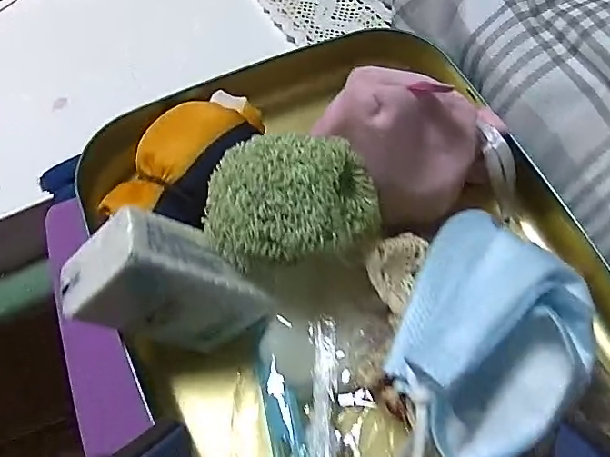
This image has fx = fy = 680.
Q1. Picture this frame reflected across its vertical center line. On which side of the pleated blue face mask at pixel (489, 355), right or left, does the fuzzy green ball at pixel (287, 195) land?
A1. Right.

Q2. Suppose the wrist-camera picture is spun 180 degrees. Of the pleated blue face mask at pixel (489, 355) or the fuzzy green ball at pixel (287, 195), which ends up closer to the image's bottom?
A2. The fuzzy green ball.

Q3. After swapping the pleated blue face mask at pixel (489, 355) with the fuzzy green ball at pixel (287, 195), is the pleated blue face mask at pixel (489, 355) on the left or right side of the fuzzy green ball at pixel (287, 195), as seen by the camera?
A3. Left.

Q4. In pixel coordinates with the origin at the top-left and y increasing downward, which has the larger y value: the pleated blue face mask at pixel (489, 355) or the fuzzy green ball at pixel (287, 195)?
A4. The pleated blue face mask.

